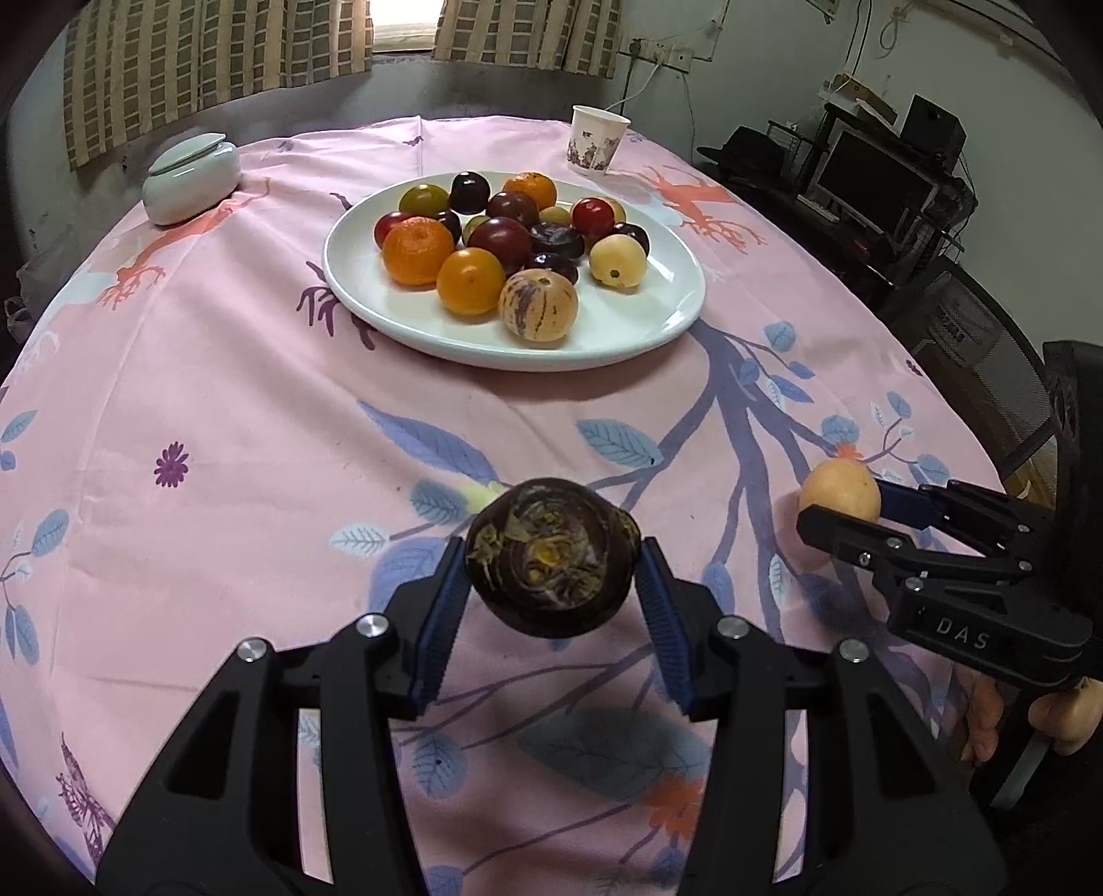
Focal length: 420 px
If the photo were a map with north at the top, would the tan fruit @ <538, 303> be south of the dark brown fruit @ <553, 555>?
no

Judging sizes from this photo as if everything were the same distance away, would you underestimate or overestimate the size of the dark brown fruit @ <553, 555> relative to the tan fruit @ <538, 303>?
overestimate

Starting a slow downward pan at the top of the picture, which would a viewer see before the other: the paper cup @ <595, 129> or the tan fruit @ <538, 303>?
the paper cup

